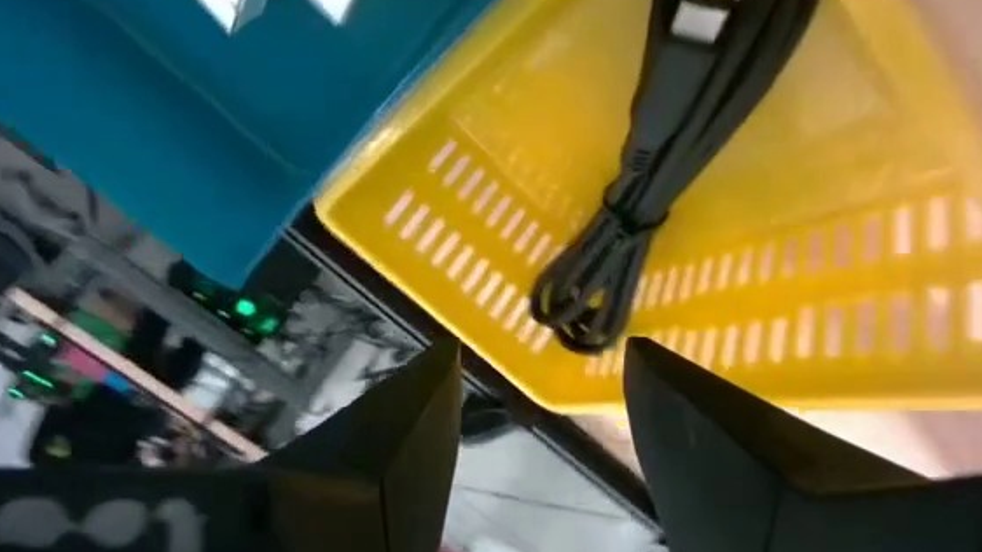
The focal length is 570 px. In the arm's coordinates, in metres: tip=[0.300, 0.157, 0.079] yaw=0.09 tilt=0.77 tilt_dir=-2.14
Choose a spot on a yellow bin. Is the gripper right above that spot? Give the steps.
Yellow bin: pixel (843, 283)
Where the gripper would land: (651, 188)
Offset right in the image: about 0.050 m
Offset up in the image: about -0.015 m
Image right, in the arm's axes = (cos(yaw), sin(yaw)) = (cos(0.09), sin(0.09)) = (0.996, 0.090)
Image up, in the arm's axes = (-sin(yaw), cos(yaw)) = (-0.090, 0.996)
Move = offset right * image right + offset up * image up = 0.050 * (0.996, 0.090) + (-0.015) * (-0.090, 0.996) = (0.051, -0.010) m
Goal = tip + move = (0.300, 0.157) + (0.051, -0.010) = (0.351, 0.147) m
Length of the move = sqrt(0.051^2 + (-0.010)^2) = 0.052 m
Lined up (within 0.02 m)? 0.052 >= 0.02, so no
